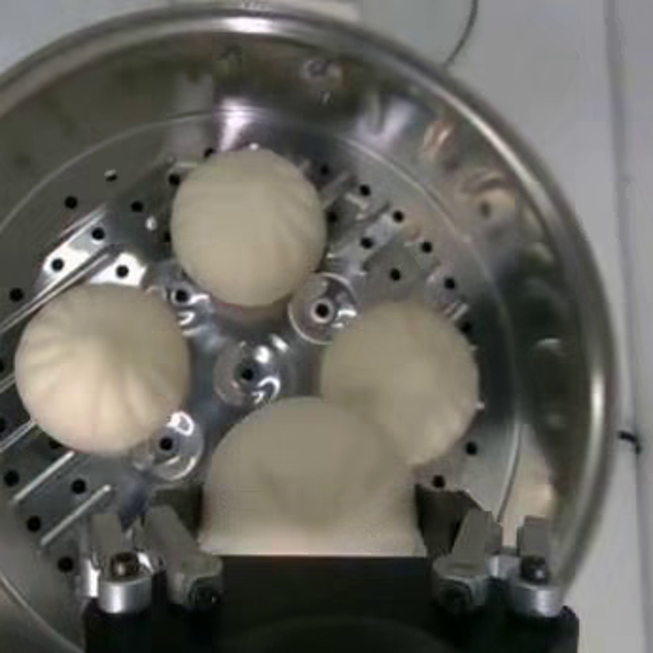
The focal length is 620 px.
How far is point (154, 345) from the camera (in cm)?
26.0
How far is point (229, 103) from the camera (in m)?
0.32
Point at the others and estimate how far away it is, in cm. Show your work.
Position in the image: (248, 222)
Opposite edges: (171, 228), (326, 228)
Size in pixels = 326 - 171 = 155 px
Real size ≈ 7.2 cm
Depth = focal length * real size / size in pixels = 620 * 7.2 / 155 = 28.8 cm
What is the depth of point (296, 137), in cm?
33.8
